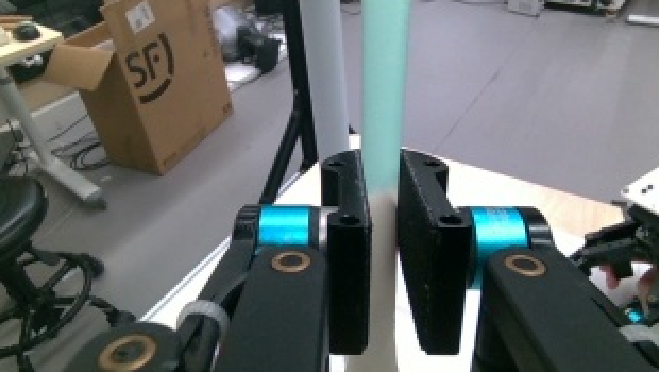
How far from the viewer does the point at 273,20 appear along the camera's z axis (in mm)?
3018

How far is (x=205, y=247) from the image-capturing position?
1510mm

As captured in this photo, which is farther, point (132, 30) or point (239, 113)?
point (239, 113)

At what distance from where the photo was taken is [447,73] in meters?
2.323

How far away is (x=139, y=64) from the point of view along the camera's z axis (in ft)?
5.245

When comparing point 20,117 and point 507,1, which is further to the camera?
point 507,1

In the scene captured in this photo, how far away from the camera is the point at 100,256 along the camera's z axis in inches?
59.81

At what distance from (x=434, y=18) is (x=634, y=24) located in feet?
3.790

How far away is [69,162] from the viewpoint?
6.444 feet

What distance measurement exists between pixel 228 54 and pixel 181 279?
4.834 feet

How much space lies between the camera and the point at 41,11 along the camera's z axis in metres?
2.219

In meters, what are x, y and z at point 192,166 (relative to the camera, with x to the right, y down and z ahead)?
(-0.552, -0.078, 1.867)

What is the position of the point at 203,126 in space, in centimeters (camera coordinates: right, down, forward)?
(-54.8, -25.9, 200.2)

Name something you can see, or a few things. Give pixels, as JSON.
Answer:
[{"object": "spatula", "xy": [385, 41]}]

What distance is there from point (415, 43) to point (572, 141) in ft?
3.841

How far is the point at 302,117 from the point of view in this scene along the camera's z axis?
150.4 centimetres

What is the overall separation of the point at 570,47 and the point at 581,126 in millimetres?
805

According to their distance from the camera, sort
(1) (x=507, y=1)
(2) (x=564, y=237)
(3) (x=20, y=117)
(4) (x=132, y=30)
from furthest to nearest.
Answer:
(1) (x=507, y=1), (3) (x=20, y=117), (4) (x=132, y=30), (2) (x=564, y=237)
